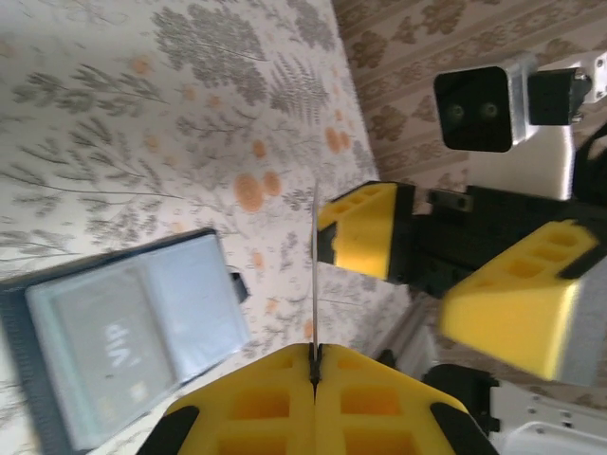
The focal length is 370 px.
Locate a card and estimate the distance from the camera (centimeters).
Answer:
(114,341), 22.3 centimeters

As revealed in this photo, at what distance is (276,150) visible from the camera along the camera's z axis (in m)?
0.417

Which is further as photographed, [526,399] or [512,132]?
[526,399]

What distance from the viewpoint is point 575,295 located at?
0.110 meters

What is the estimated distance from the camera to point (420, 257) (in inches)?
8.79

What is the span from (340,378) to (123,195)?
0.234m

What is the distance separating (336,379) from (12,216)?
21.5 centimetres

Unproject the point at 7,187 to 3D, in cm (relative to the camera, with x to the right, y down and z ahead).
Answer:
(-16.5, -2.3, 20.2)

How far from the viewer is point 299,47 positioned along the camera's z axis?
0.508m

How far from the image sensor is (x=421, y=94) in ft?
2.133

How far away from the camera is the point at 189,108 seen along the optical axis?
1.056ft

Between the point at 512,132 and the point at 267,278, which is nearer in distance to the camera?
the point at 512,132

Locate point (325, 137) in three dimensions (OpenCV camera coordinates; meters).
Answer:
(0.027, -0.127, 0.522)

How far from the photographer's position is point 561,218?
0.503 feet

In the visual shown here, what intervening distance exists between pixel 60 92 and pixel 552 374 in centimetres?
29.5

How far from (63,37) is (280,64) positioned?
0.860ft

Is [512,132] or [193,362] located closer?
[512,132]

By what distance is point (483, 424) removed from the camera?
1.177ft
